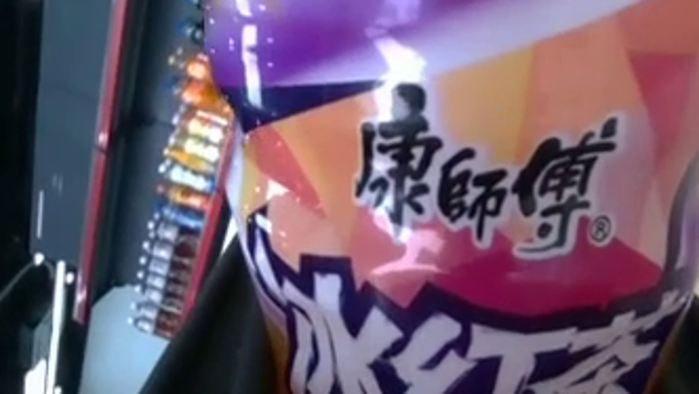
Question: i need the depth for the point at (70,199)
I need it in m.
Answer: about 2.27 m

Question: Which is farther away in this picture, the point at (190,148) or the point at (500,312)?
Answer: the point at (190,148)

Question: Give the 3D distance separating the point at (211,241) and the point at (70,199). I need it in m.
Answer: about 0.50 m

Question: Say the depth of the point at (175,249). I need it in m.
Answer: about 2.19 m

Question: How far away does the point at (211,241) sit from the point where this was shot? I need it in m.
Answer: about 2.16 m

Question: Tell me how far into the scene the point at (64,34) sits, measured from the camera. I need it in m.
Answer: about 2.05 m

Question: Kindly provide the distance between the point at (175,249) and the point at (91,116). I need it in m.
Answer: about 0.47 m

